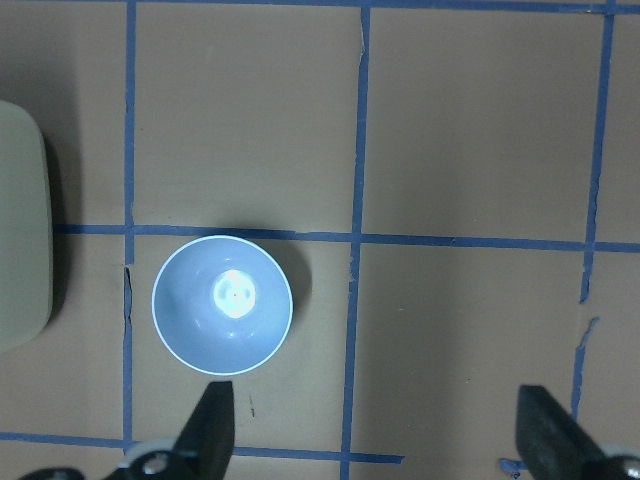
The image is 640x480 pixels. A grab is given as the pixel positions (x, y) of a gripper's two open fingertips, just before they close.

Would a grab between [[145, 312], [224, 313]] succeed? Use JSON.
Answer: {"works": true}

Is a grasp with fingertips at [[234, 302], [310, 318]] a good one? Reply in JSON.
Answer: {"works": true}

